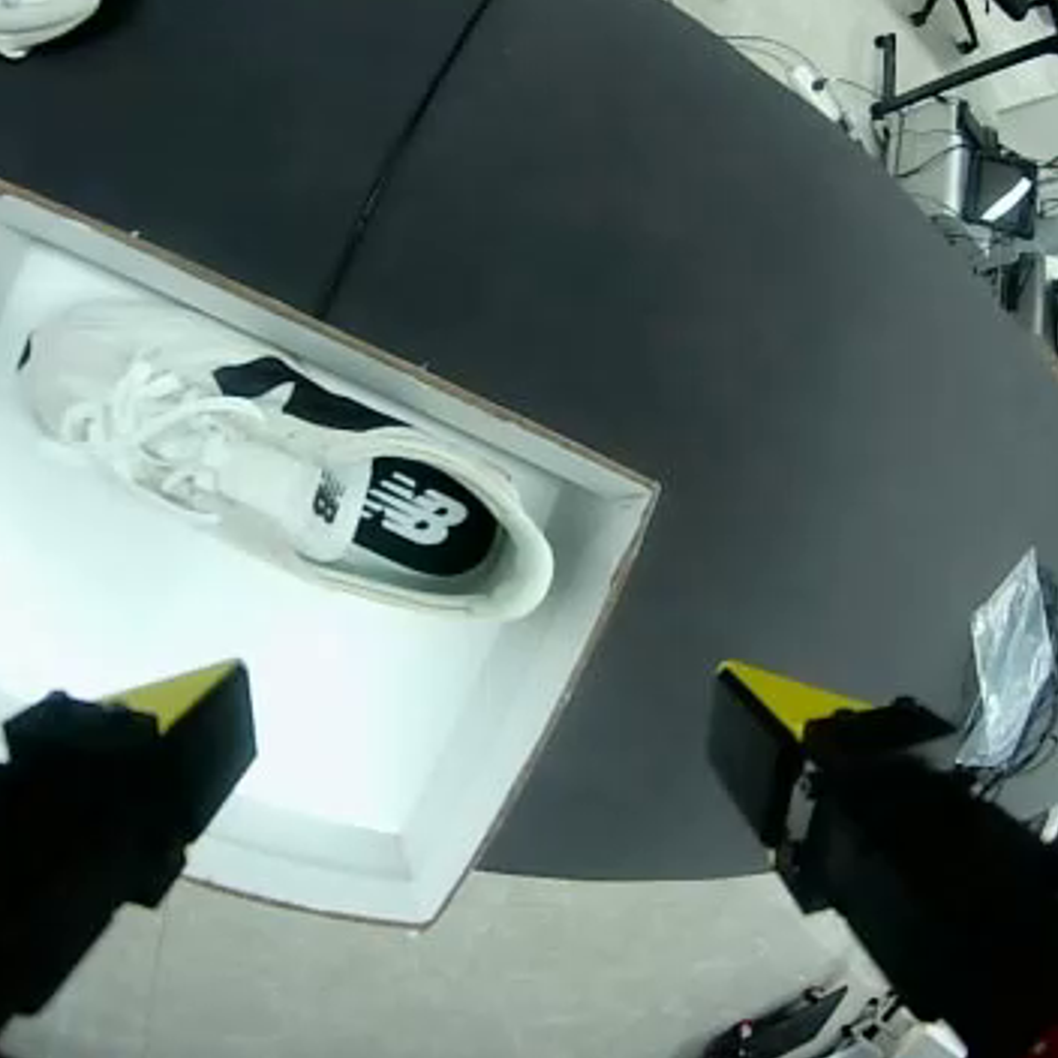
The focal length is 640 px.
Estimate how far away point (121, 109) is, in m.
0.309
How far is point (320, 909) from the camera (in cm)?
28.2
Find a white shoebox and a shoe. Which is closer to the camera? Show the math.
White shoebox: at (19, 578), depth ≈ 31.0 cm
Shoe: at (314, 479), depth ≈ 27.6 cm
Compare the depths: 27.6 < 31.0
Closer to the camera: shoe
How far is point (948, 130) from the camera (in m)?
1.135
